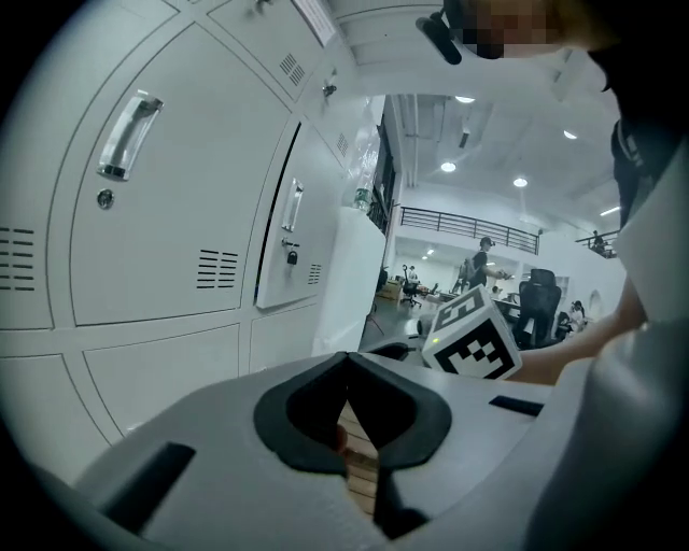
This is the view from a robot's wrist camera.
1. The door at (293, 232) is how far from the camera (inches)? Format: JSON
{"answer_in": 14.0}
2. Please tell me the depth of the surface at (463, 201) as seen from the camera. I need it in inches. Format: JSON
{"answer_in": 200.2}
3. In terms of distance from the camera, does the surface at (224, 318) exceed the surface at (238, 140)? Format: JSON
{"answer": true}
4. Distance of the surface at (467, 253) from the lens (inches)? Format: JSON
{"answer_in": 199.5}
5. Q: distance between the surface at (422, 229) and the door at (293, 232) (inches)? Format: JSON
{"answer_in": 238.5}
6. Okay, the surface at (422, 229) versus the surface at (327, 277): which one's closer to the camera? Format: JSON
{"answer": "surface at (327, 277)"}
